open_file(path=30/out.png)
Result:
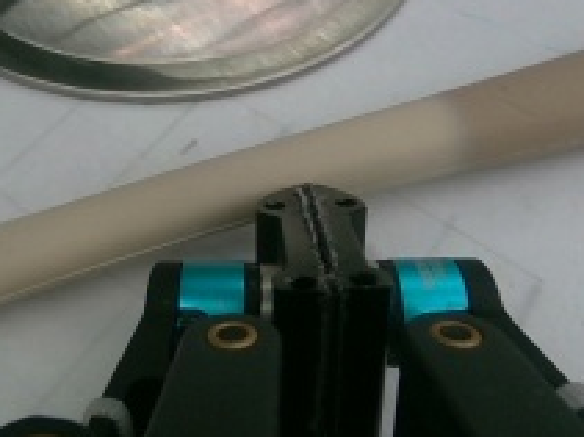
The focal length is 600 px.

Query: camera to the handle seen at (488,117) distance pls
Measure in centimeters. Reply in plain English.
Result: It's about 11.5 centimeters away.
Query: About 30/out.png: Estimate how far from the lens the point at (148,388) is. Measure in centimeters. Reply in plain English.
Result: The point at (148,388) sits about 6.9 centimeters away.
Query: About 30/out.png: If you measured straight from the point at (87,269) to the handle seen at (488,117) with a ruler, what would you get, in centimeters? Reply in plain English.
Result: My estimate is 7.8 centimeters.
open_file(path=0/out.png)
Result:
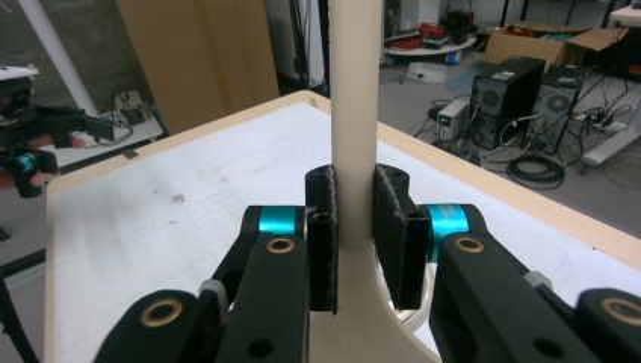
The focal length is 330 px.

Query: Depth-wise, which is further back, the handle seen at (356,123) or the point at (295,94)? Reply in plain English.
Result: That would be the point at (295,94).
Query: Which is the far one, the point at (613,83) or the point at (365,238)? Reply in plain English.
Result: The point at (613,83) lies farther out.
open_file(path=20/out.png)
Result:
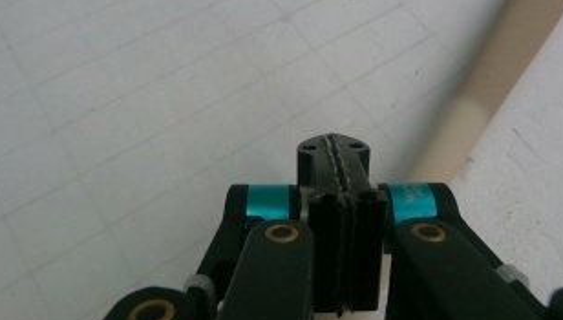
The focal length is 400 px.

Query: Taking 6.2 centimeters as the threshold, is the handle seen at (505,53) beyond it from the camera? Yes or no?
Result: Yes
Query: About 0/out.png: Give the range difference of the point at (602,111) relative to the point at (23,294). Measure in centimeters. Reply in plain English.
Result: Approximately 51.9 centimeters.
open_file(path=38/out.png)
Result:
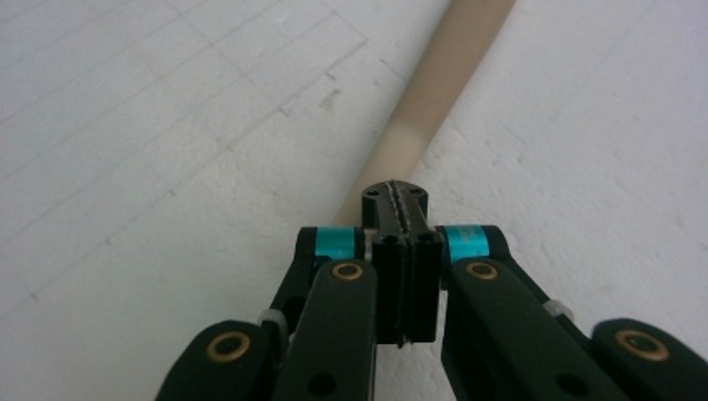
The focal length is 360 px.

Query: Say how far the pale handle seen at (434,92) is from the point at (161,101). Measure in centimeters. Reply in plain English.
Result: About 10.1 centimeters apart.
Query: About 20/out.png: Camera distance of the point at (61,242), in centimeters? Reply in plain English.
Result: It's 12.0 centimeters away.
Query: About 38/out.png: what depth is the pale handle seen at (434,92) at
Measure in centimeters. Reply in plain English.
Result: Estimated at 13.5 centimeters.
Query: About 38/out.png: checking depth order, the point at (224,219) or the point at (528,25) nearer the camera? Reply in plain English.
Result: It's the point at (224,219).
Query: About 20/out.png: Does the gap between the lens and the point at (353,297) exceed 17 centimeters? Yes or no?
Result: No
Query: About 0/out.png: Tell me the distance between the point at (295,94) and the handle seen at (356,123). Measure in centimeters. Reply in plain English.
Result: About 76.1 centimeters, straight-line.
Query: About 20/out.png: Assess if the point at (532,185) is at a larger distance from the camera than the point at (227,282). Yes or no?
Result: Yes
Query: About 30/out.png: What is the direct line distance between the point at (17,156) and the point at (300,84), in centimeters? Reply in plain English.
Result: About 6.3 centimeters, straight-line.
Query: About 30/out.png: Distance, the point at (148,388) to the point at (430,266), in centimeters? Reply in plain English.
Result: Around 4.0 centimeters.
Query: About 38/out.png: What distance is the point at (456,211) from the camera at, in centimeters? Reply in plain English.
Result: 12.6 centimeters or so.
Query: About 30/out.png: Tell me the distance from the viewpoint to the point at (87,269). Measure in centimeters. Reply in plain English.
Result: Close to 9.7 centimeters.
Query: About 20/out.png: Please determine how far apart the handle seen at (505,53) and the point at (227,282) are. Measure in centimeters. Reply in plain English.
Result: It comes to 14.1 centimeters.
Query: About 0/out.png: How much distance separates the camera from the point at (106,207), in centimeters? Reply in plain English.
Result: About 50.5 centimeters.
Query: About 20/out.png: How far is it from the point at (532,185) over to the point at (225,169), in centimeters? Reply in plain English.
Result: Just about 11.0 centimeters.
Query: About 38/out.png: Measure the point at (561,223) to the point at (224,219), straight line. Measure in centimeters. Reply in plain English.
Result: approx 11.6 centimeters
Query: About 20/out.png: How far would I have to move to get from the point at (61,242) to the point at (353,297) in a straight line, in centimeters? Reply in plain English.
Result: Close to 9.1 centimeters.
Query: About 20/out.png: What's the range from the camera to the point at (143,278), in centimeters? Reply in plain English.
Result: That's 11.8 centimeters.
